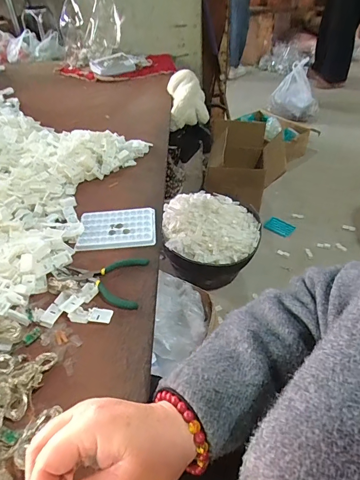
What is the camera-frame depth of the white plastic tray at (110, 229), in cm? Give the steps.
Edges: (76, 241), (156, 235)
Physical size across the line of sight ≈ 13.5 cm
Apparent size = √((156 - 76)² + (241 - 235)²) = 80 px
Focal length ≈ 350 px
Depth = focal length × physical size / apparent size = 350 × 13.5 / 80 = 59.1 cm
